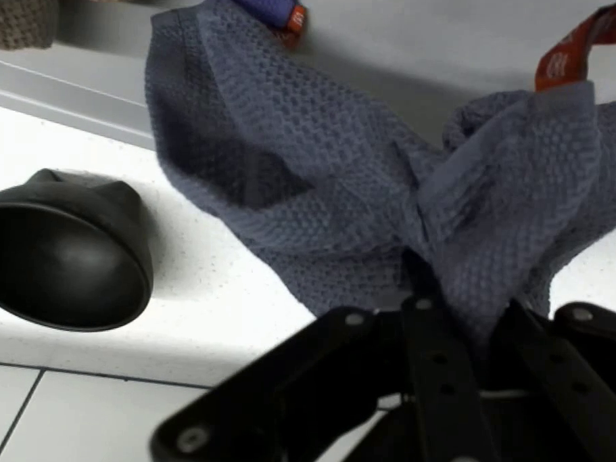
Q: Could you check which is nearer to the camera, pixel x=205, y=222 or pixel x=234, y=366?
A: Pixel x=205, y=222
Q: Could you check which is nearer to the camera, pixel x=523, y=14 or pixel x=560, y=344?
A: Pixel x=560, y=344
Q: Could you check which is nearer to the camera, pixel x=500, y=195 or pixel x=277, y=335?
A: Pixel x=500, y=195
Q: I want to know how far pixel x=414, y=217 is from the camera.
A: Roughly 14.4 cm
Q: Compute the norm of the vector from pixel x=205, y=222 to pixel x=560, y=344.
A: Roughly 30.9 cm
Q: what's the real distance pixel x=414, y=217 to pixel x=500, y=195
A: Roughly 2.5 cm
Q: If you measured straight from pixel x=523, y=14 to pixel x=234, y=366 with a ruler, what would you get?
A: Roughly 40.0 cm
